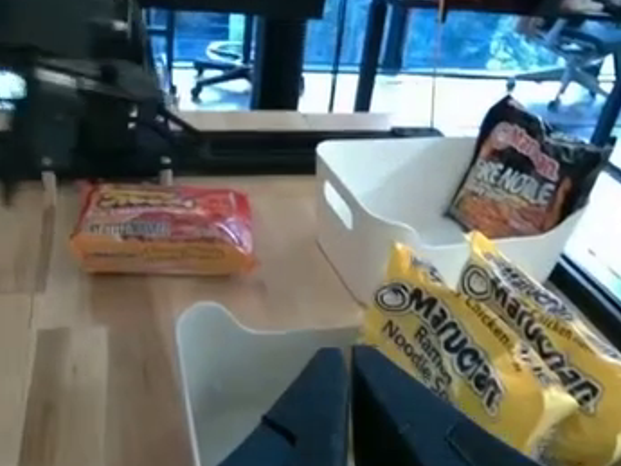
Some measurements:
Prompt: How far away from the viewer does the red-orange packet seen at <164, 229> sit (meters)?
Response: 0.428 m

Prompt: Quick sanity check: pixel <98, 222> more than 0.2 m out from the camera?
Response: yes

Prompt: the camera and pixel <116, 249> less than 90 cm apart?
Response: yes

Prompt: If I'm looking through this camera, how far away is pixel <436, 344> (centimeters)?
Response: 28.0 cm

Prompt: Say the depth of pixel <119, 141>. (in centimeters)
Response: 56.2 cm

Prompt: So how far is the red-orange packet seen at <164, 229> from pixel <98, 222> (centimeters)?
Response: 5.0 cm

